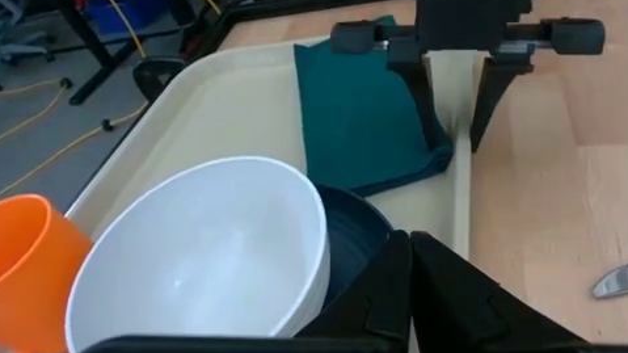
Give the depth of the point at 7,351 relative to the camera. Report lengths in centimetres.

It's roughly 33.5 cm from the lens.

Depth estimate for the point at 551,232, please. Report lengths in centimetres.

Depth: 26.8 cm.

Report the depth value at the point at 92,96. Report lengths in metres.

The camera is 2.839 m from the point at 92,96.

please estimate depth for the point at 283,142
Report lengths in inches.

Roughly 16.6 in.

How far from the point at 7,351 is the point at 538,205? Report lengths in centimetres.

About 40.4 cm apart.

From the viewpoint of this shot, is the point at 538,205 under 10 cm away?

Nope.

